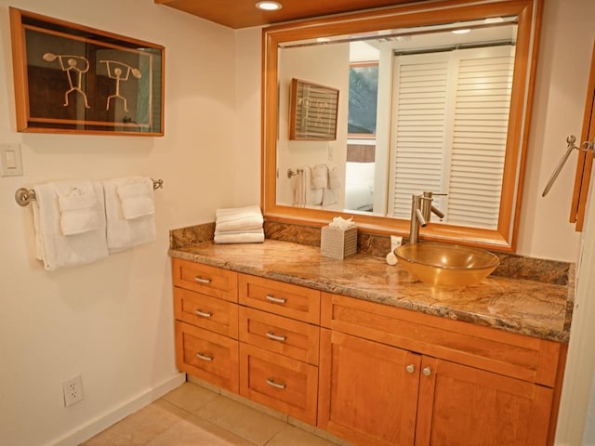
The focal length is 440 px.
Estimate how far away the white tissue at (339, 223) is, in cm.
227.7
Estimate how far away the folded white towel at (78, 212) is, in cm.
179.7
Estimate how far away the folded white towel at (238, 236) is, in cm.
253.7
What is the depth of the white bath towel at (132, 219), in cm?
201.8
